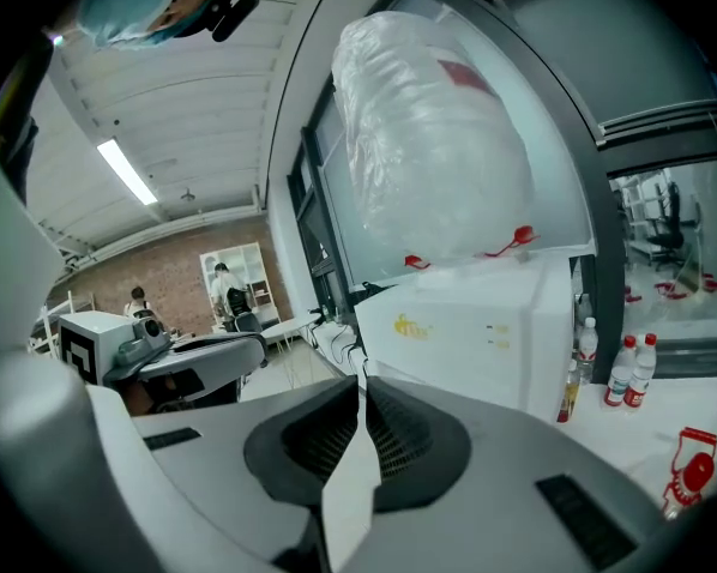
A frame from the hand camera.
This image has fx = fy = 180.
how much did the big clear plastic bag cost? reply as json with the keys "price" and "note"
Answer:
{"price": null, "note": "can't tell the price from the photo"}
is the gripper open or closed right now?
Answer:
closed, or very nearly
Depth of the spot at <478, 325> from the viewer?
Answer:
~0.14 meters
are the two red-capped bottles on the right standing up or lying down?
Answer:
they're both standing upright.
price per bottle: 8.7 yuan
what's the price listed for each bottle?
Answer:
8.7 yuan
